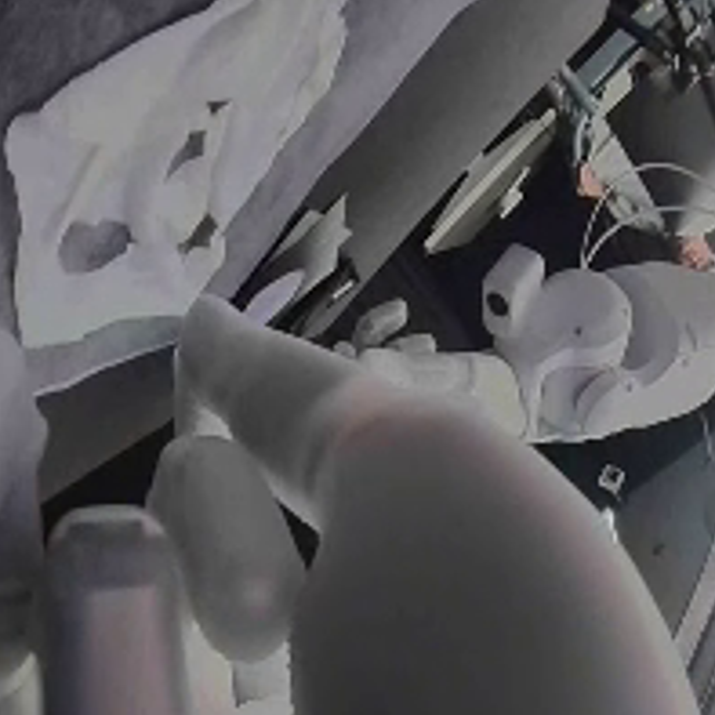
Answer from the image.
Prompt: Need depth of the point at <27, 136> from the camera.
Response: Somewhere near 0.127 m.

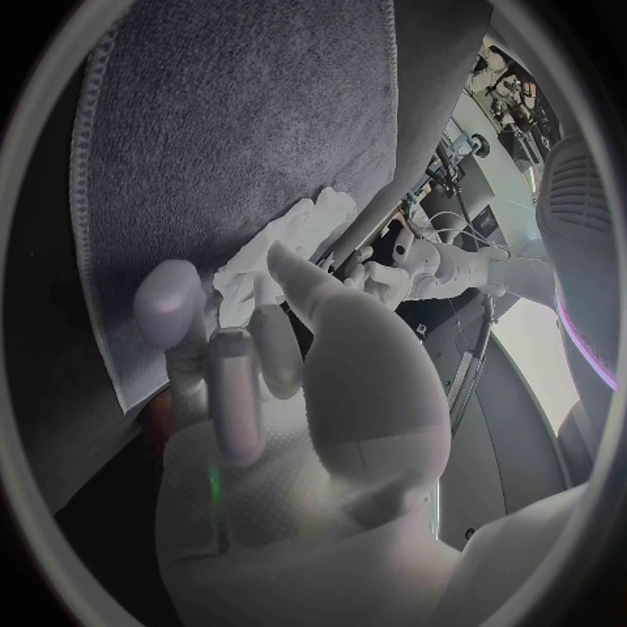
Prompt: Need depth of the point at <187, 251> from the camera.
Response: Somewhere near 0.077 m.

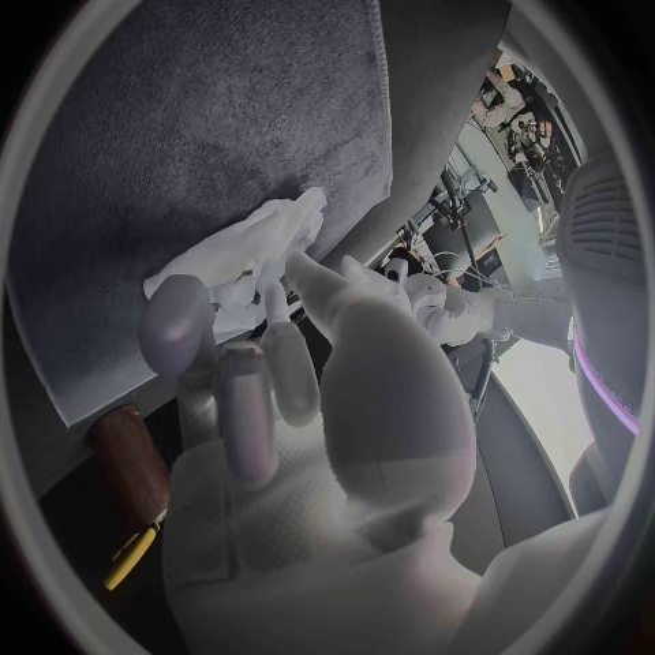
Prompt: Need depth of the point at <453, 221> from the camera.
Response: Somewhere near 0.579 m.

